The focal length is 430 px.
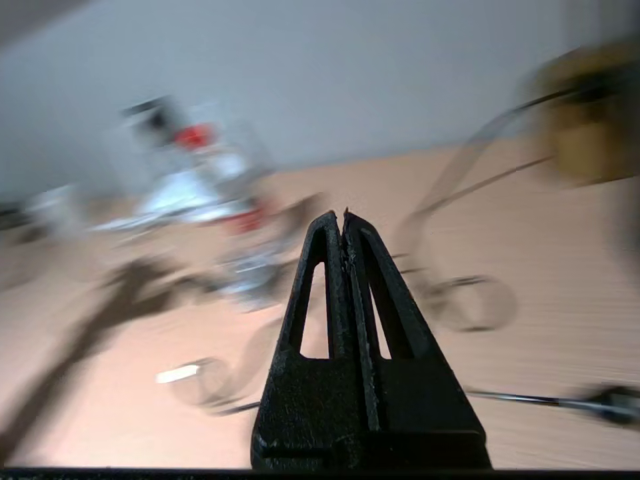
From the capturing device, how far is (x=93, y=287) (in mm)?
775

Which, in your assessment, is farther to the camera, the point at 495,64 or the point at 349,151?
the point at 349,151

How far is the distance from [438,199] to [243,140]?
38.2 centimetres

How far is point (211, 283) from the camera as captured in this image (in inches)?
25.20

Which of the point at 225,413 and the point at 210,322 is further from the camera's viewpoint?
the point at 210,322

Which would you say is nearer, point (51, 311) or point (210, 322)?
point (210, 322)

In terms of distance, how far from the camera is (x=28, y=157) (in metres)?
1.00

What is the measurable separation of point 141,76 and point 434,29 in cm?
48.4

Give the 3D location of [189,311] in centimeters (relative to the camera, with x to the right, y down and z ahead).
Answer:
(-19.2, 10.3, 61.8)

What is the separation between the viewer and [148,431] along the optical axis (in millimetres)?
499

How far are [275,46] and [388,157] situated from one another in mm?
236

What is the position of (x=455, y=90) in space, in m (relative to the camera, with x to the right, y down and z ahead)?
(0.186, -0.207, 0.602)

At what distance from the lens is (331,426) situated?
0.222 ft

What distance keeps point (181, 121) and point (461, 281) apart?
0.58 meters

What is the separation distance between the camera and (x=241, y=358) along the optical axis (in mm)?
516

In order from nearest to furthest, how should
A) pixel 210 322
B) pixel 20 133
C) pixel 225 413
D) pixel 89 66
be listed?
pixel 225 413 → pixel 210 322 → pixel 89 66 → pixel 20 133

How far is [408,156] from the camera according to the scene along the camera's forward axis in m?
0.66

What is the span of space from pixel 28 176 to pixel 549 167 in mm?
1153

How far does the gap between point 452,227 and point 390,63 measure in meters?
0.24

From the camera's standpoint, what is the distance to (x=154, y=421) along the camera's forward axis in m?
0.51

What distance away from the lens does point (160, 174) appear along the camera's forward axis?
917mm

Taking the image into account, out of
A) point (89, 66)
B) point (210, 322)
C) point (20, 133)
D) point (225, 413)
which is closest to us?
point (225, 413)

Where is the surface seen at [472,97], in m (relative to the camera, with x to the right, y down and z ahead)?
(0.209, -0.198, 0.603)
